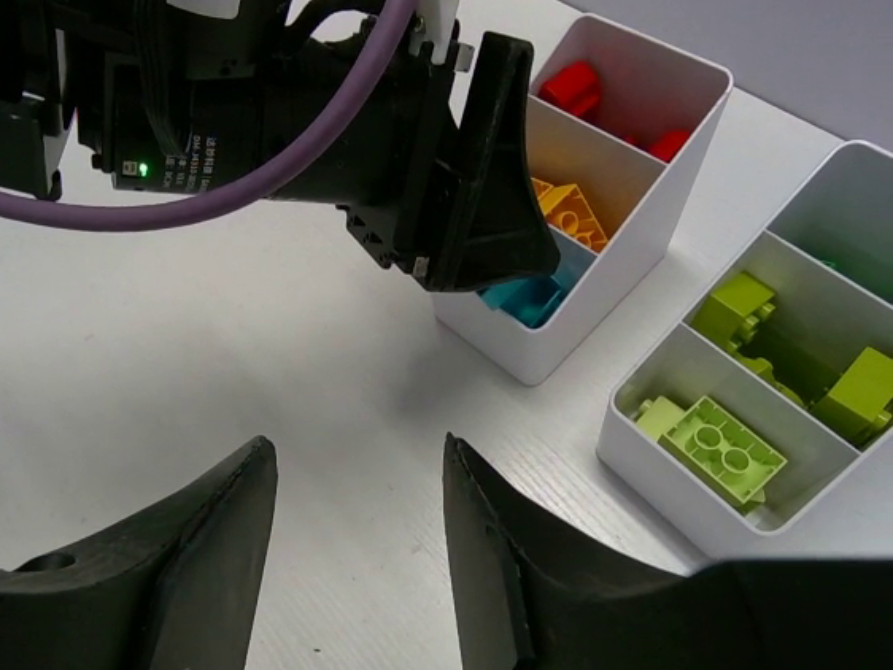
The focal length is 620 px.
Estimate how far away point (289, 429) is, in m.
0.41
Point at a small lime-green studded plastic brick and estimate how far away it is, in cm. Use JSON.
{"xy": [728, 318], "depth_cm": 29.4}
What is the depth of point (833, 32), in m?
0.40
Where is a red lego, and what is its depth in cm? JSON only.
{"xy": [569, 91], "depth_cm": 35.1}
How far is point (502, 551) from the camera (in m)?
0.08
